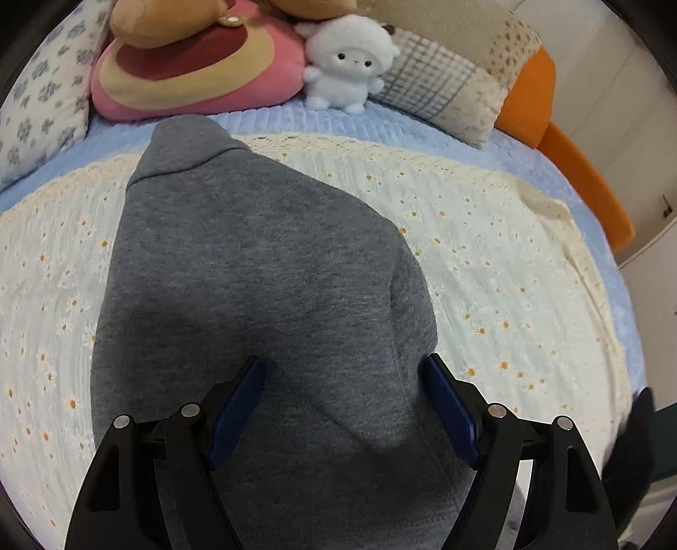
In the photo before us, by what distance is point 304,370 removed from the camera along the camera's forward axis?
10.4 cm

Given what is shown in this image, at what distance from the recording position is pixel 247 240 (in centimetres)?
11.6

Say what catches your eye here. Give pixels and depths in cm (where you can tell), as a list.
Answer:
- blue bed cover (423, 127): 37.3 cm
- patchwork pillow (449, 85): 29.5 cm
- cream daisy-print blanket (487, 275): 20.6 cm
- grey garment (262, 288): 11.1 cm
- white plush toy (349, 64)
- pink round cushion (191, 76)

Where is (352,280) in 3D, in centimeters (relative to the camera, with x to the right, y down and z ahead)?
(0.5, -0.5, 11.5)

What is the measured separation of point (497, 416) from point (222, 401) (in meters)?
0.090

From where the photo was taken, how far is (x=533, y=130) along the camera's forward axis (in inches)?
19.57

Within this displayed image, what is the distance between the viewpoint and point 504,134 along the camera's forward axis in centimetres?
52.4

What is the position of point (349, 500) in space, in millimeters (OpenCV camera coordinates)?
(4, 85, 81)

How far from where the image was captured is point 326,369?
0.104 meters

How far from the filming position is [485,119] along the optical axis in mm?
347

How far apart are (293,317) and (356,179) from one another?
0.547 ft

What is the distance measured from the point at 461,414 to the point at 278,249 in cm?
10.1

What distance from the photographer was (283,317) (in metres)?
0.110

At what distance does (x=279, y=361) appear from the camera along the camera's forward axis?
10.5 centimetres

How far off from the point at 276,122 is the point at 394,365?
303mm

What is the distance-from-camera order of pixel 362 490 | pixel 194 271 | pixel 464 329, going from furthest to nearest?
1. pixel 464 329
2. pixel 194 271
3. pixel 362 490

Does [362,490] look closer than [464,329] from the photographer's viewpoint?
Yes

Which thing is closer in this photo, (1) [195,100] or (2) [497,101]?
(1) [195,100]
